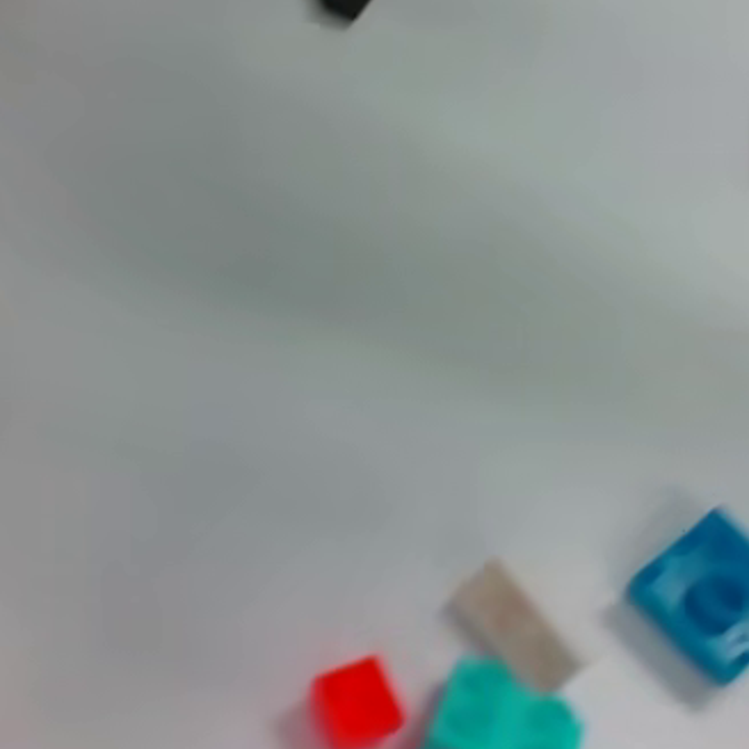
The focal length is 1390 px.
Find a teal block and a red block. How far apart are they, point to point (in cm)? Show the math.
Teal block: pixel (505, 741), depth ≈ 29.4 cm
Red block: pixel (357, 711), depth ≈ 30.0 cm
Offset in the image plane ≈ 3.1 cm
Depth offset = 30.0 − 29.4 = 0.6 cm
Straight-line distance = √(offset in the image plane² + depth offset²) = √(3.1² + 0.6²) = 3.2 cm
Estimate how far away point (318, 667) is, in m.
0.317
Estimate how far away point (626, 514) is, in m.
0.352
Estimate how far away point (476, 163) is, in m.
0.418
